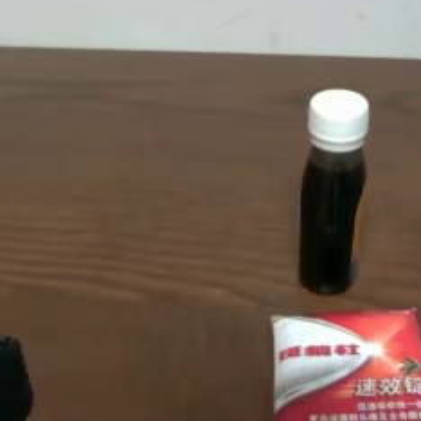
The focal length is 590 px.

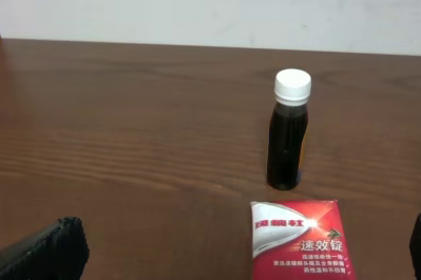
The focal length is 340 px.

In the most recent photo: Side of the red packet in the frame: right.
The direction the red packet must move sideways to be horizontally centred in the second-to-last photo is left.
